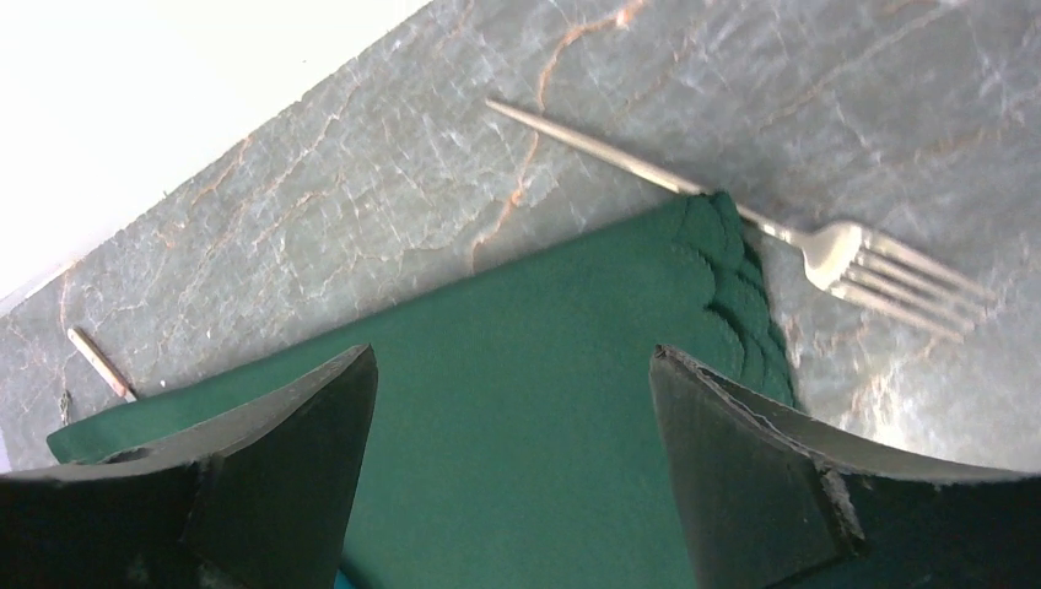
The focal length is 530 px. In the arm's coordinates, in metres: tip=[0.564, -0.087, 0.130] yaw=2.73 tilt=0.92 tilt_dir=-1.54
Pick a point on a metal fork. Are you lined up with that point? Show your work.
Metal fork: at (866, 269)
Where the gripper would land if lowered vertically: (626, 316)
Error right in the picture ≈ 0.092 m
Error up in the picture ≈ 0.023 m
Picture right, in the arm's axes = (cos(yaw), sin(yaw)) = (cos(2.73), sin(2.73)) = (-0.916, 0.400)
Picture up, in the arm's axes = (-sin(yaw), cos(yaw)) = (-0.400, -0.916)
Move = error right · picture right + error up · picture up = 0.092 · (-0.916, 0.400) + 0.023 · (-0.400, -0.916) = (-0.093, 0.016) m
Target = tip + move = (0.564, -0.087) + (-0.093, 0.016) = (0.471, -0.071) m
Length of the move = √((-0.093)² + 0.016²) = 0.094 m
Lined up (within 0.02 m)? 0.094 ≥ 0.02, so no
